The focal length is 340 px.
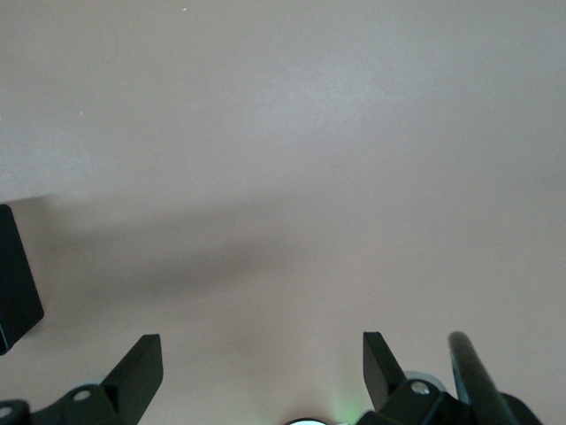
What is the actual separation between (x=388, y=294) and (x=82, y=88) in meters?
0.65

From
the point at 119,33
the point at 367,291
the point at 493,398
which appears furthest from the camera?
the point at 367,291

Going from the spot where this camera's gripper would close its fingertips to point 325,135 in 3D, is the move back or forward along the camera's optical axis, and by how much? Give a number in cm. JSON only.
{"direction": "forward", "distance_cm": 42.1}

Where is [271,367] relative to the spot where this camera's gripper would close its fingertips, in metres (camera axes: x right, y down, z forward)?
(-0.015, 0.243, 0.510)

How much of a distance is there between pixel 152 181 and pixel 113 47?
0.734ft

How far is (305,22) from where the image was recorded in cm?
54.7

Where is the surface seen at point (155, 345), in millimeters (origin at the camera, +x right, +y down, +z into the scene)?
(-56, 57, 147)

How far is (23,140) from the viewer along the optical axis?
0.57 meters

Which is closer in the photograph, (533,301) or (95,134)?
(95,134)

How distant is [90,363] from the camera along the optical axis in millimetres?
664

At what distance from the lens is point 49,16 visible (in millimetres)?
538

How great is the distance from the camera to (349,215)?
61.4cm

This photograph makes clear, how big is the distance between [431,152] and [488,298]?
0.31 m

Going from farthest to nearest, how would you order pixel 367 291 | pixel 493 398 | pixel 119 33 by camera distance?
pixel 367 291, pixel 119 33, pixel 493 398

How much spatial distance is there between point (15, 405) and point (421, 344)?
0.70m

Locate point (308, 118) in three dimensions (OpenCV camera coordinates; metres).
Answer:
(0.039, -0.161, 0.578)

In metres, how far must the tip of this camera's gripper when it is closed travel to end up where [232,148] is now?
0.46

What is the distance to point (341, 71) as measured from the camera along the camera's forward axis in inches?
22.19

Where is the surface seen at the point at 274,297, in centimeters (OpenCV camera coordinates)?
(-2.0, 15.8, 64.3)

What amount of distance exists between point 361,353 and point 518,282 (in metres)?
0.33

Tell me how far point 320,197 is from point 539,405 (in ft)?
2.10

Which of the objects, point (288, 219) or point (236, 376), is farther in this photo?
point (236, 376)

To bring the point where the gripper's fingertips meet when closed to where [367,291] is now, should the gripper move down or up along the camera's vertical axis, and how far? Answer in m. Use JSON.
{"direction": "down", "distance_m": 0.087}

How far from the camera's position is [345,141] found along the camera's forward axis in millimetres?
587

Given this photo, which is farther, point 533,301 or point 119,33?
point 533,301

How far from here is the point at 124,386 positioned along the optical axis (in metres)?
0.12

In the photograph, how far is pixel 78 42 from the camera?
1.792 feet
